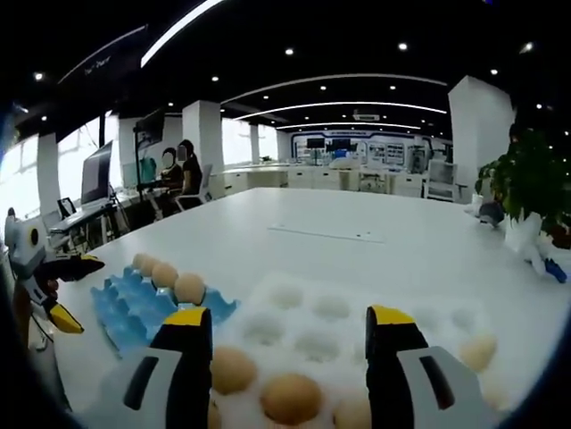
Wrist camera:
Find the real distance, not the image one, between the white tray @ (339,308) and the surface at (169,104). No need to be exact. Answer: Around 524 cm
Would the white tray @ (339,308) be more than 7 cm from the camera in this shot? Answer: Yes
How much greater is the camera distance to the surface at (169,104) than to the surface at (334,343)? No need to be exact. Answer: Around 315 cm
